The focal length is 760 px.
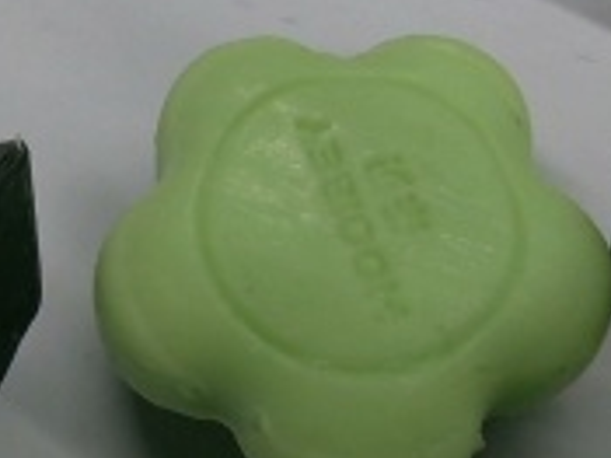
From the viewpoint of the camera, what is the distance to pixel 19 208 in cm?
8.7

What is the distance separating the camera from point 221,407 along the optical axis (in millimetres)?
91

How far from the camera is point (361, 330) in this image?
0.087 metres

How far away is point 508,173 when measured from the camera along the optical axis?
0.095 meters

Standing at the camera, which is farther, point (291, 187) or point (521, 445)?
point (521, 445)

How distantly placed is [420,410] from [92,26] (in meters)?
0.095

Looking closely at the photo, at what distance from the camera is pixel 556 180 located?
0.133 metres

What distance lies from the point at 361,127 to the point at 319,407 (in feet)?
0.112

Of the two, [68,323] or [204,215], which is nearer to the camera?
[204,215]

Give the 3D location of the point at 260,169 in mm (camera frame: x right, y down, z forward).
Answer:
(-6, -7, 93)

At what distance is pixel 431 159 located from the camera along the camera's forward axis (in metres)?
0.095

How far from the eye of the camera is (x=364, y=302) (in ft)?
0.289

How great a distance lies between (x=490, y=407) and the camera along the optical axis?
9.2 cm

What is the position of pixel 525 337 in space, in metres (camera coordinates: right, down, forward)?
(0.025, 0.012, 0.090)

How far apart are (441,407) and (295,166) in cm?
3.2

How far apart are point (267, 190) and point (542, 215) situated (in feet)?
0.110

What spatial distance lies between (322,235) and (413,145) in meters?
0.017

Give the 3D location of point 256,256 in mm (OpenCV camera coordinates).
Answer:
(-6, 3, 90)

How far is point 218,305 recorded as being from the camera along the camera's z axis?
8.8cm

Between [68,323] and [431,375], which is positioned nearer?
[431,375]
